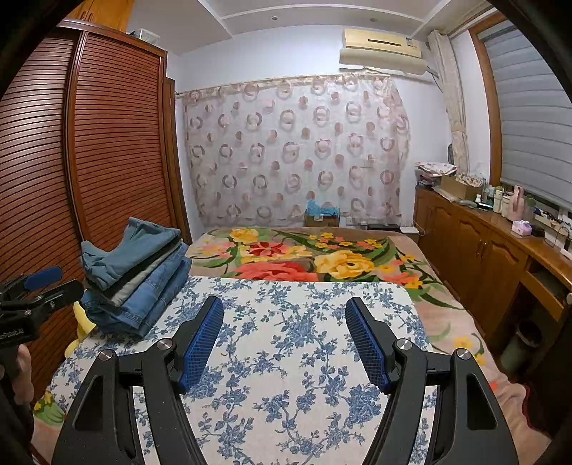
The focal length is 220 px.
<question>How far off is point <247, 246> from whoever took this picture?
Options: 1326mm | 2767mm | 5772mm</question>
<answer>1326mm</answer>
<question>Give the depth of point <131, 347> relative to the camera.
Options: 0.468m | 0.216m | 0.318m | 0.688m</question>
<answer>0.318m</answer>
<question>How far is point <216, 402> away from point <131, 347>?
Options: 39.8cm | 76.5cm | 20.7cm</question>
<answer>20.7cm</answer>
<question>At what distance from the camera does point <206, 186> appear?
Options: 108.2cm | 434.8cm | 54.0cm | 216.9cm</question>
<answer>216.9cm</answer>
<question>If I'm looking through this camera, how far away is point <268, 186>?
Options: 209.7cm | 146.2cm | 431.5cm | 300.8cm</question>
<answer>209.7cm</answer>
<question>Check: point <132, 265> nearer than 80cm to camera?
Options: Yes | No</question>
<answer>Yes</answer>
